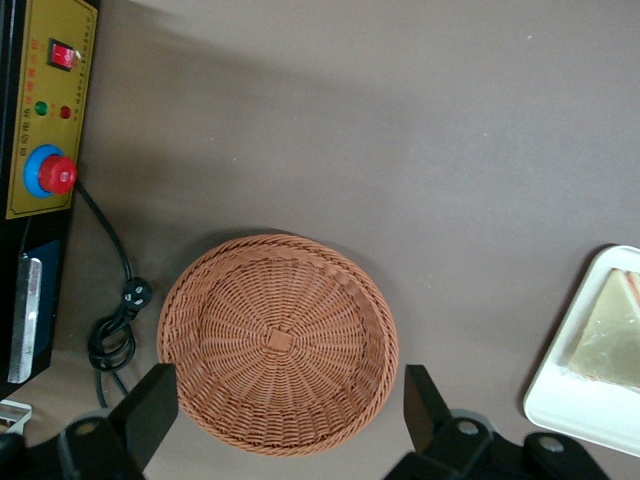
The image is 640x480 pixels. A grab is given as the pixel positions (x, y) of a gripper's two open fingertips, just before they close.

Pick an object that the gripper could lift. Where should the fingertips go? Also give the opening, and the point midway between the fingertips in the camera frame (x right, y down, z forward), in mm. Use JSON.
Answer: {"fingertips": [[119, 299], [139, 360]], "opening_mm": 90, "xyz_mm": [-261, 115, 522]}

